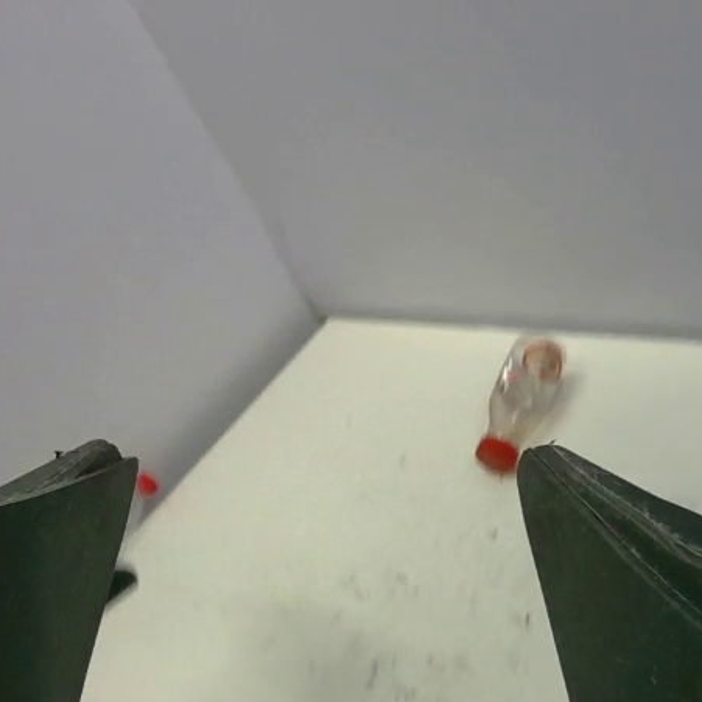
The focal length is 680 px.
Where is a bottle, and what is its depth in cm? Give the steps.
Pixel: (528, 385)
Edges: (492, 393), (546, 415)
Apparent span = sqrt((546 - 492)^2 + (415 - 393)^2) = 58 px
Real span ≈ 5.6 cm
Depth = focal length * real span / apparent span = 680 * 5.6 / 58 = 65.7 cm
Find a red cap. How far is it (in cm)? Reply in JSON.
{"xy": [495, 452], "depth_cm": 64.6}
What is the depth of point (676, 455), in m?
0.59
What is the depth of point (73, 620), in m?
0.12
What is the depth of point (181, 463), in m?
0.95
